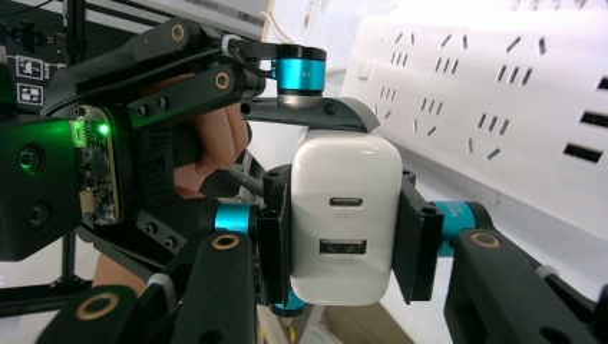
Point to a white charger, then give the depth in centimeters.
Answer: (344,215), 8.4cm
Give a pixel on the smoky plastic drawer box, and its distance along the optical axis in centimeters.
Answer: I can't find the smoky plastic drawer box in this picture.
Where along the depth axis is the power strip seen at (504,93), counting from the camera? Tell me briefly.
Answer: Approximately 15.7cm.
